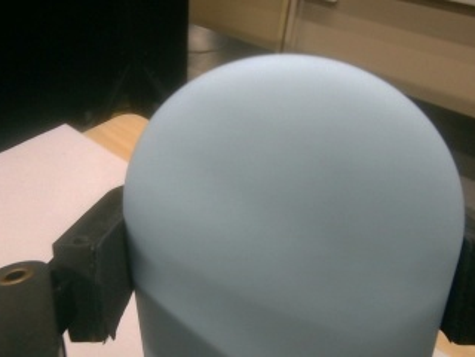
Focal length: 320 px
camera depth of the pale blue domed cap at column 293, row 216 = 2.6 in
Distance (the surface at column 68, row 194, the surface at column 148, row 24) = 41.4 in
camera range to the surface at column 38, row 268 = 2.6 in
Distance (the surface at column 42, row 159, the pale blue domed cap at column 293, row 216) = 15.0 in
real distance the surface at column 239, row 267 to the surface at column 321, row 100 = 1.5 in
